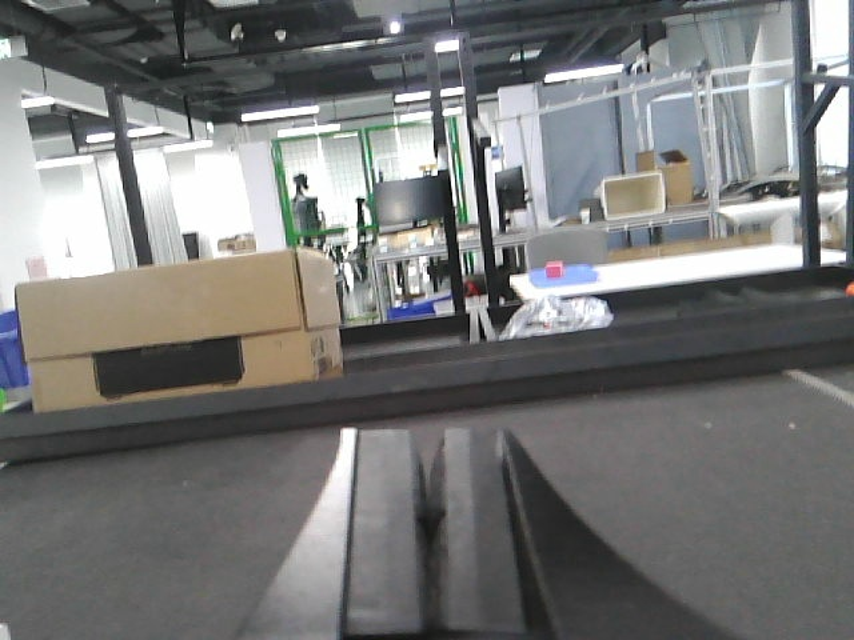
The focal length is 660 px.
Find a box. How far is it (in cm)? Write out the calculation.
Pixel: (242, 320)
Edges: (173, 265), (188, 393)
Apparent size = sqrt((188 - 173)^2 + (393 - 265)^2) = 129 px
Actual size ≈ 22.0 cm
Distance = focal length * actual size / apparent size = 660 * 22.0 / 129 = 112.6 cm
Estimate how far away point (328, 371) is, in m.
1.211
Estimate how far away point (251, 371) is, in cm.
111.2
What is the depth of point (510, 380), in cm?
105.9
